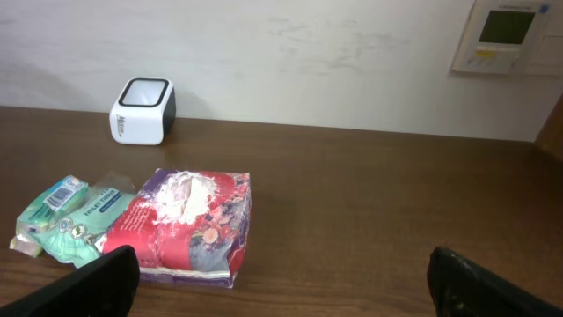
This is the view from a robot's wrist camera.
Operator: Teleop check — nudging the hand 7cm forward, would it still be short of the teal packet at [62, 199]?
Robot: yep
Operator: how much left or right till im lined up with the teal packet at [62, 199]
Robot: 23.1cm to the left
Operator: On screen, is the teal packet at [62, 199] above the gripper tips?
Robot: yep
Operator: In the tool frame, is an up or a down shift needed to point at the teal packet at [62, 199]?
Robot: down
